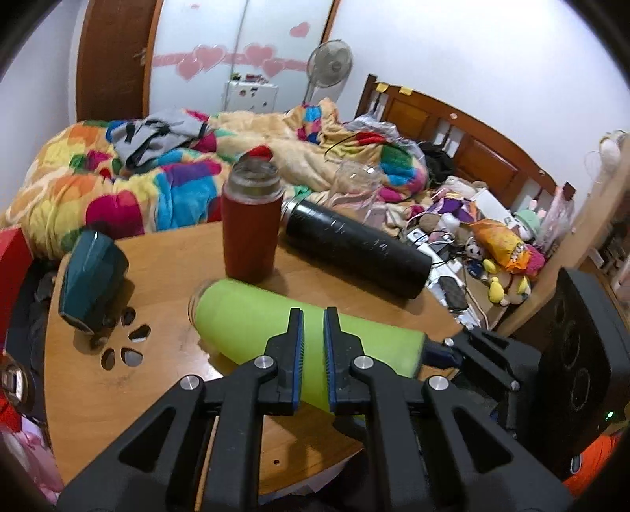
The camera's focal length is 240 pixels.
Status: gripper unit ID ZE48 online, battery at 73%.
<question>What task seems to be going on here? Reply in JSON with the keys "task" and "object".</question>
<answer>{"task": "reaching for or grasping an item on the table", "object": "lime green cylindrical container"}</answer>
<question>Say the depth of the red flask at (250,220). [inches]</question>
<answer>8.3 inches</answer>
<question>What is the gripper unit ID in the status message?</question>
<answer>The gripper unit ID is ZE48.</answer>
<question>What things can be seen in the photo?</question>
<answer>A stool-like wooden table with several bottles and cups on it, a bed with a colourful blanket, a fan, a wooden headboard, a door, soft toys and a black gripper are in view.</answer>
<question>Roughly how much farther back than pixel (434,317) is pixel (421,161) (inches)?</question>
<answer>20.6 inches</answer>
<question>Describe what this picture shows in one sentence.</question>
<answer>A black gripper reaches towards a lime green container lying on a wooden table among other drinkware, with a messy bed and a cluttered bedroom behind it.</answer>
